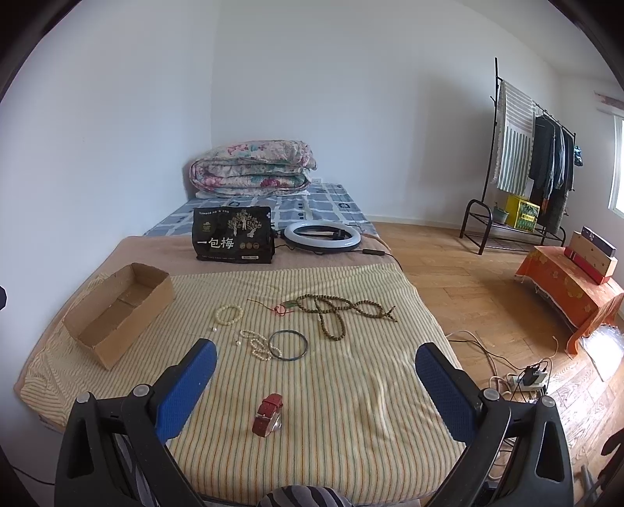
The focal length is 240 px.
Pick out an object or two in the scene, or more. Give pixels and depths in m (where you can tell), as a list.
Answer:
- pearl strand (256, 347)
- striped bedspread (351, 390): 0.333 m
- pale bead bracelet (229, 314)
- dark bangle (288, 345)
- red-strapped watch (267, 414): 0.249 m

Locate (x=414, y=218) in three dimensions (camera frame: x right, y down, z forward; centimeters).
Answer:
(90.2, -47.3, 198.5)

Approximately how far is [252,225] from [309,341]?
1.169ft

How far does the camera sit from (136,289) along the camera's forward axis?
490mm

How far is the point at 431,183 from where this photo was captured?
180.9 cm

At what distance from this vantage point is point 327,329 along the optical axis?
0.447 metres

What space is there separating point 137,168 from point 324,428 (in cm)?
111.4

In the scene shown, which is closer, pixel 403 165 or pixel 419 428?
pixel 419 428

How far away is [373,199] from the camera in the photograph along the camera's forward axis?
188.4 centimetres

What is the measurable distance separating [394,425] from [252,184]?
52.61 inches

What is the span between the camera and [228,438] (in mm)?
251

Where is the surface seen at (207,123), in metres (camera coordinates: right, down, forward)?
(-0.785, -1.086, 1.402)

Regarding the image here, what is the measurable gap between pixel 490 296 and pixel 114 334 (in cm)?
157.0

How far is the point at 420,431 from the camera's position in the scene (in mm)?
263

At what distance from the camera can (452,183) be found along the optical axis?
1.799 metres

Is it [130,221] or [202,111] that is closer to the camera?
[130,221]

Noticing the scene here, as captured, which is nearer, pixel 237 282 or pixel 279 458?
pixel 279 458

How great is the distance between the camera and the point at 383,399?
0.318 metres
